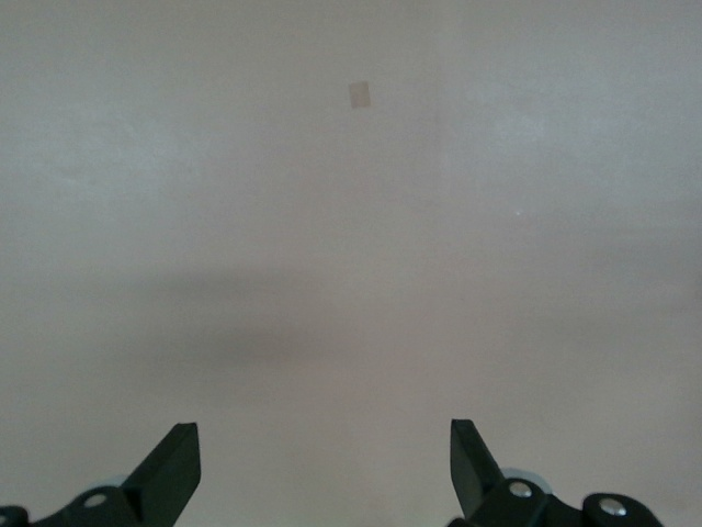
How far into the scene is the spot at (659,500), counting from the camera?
Roughly 0.594 m from the viewpoint.
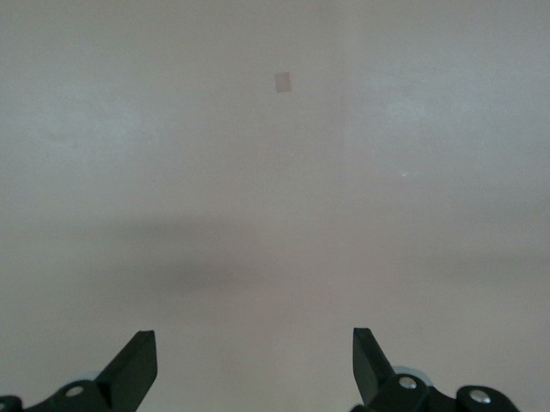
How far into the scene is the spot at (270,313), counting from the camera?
Roughly 0.589 m from the viewpoint.
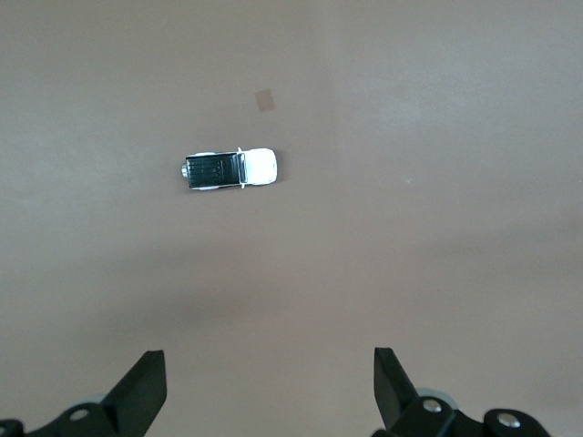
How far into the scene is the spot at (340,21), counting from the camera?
Roughly 0.500 m from the viewpoint.
